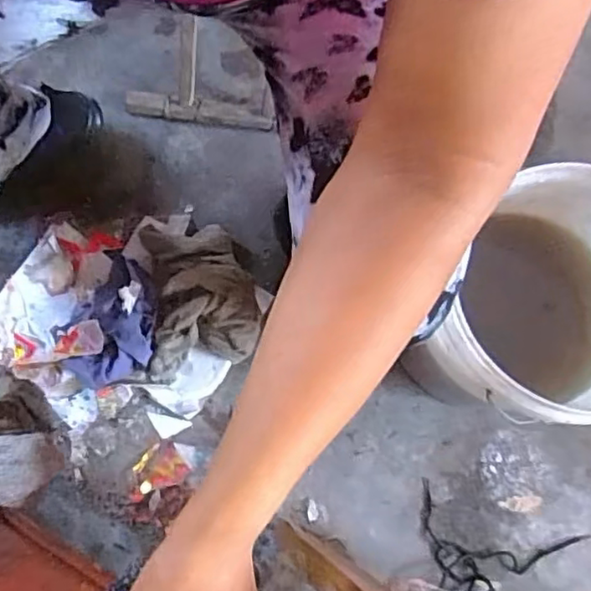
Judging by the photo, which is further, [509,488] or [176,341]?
[509,488]

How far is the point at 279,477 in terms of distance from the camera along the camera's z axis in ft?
1.07

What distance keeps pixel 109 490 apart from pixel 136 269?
0.946ft

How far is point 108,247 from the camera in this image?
0.81 metres

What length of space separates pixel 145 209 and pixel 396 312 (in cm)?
59.0

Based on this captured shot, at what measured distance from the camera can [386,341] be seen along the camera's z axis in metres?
0.32

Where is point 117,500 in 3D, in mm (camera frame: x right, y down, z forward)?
(-228, 261, 754)

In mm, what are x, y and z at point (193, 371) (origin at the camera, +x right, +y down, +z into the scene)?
(-138, 100, 800)

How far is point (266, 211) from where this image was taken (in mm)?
856

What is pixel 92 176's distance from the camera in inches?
32.71

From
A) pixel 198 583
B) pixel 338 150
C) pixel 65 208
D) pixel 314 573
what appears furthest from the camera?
pixel 65 208

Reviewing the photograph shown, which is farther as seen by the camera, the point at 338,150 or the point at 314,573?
the point at 314,573

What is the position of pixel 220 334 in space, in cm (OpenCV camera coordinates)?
(-10.0, 5.0, 78.1)

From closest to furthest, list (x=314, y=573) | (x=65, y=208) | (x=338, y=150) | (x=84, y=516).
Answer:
1. (x=338, y=150)
2. (x=314, y=573)
3. (x=84, y=516)
4. (x=65, y=208)

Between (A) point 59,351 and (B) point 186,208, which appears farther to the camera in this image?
(B) point 186,208

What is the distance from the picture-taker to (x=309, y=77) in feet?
1.43

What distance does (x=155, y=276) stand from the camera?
80.0 centimetres

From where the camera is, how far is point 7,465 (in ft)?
1.13

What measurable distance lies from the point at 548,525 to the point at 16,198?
0.82 m

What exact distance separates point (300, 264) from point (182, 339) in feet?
1.39

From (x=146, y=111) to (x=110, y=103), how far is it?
0.05 metres

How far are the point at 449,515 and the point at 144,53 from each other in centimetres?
74.7

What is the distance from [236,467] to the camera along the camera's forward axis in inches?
12.89
